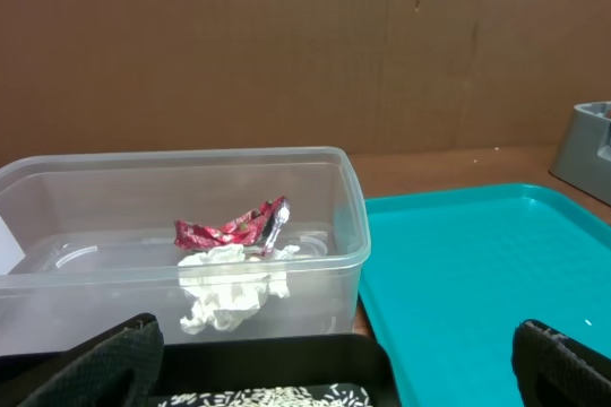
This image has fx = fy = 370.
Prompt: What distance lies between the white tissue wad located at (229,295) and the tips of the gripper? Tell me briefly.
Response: My estimate: 0.155 metres.

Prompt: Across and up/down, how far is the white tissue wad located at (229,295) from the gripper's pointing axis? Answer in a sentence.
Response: It's 0.069 metres left and 0.082 metres down.

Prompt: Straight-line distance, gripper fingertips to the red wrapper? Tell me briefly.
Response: My estimate: 0.255 metres.

